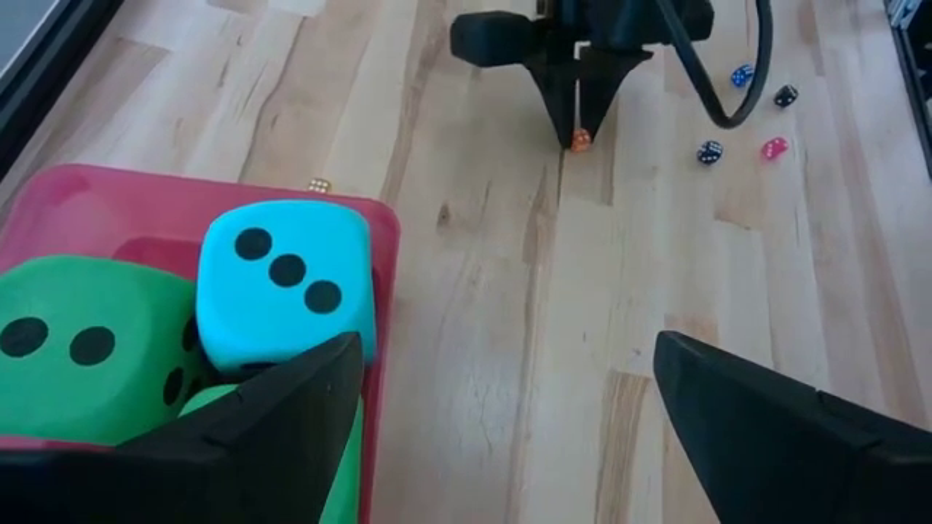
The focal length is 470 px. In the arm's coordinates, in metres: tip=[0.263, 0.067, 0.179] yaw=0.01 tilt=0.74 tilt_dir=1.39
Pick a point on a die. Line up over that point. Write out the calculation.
Die: pixel (286, 256)
Going straight down, the gripper lands at: (434, 414)
Gap right in the picture ~ -0.080 m
Gap up in the picture ~ 0.065 m
Picture right, in the arm's axes = (cos(yaw), sin(yaw)) = (cos(0.01), sin(0.01)) = (1.000, 0.010)
Picture up, in the arm's axes = (-sin(yaw), cos(yaw)) = (-0.010, 1.000)
Move = gap right * picture right + gap up * picture up = -0.080 * (1.000, 0.010) + 0.065 * (-0.010, 1.000) = (-0.081, 0.064) m
New position = tip + move = (0.263, 0.067) + (-0.081, 0.064) = (0.182, 0.131) m
Length of the move = sqrt((-0.081)**2 + 0.064**2) = 0.103 m
Already lined up (within 0.02 m)? 0.103 >= 0.02, so no
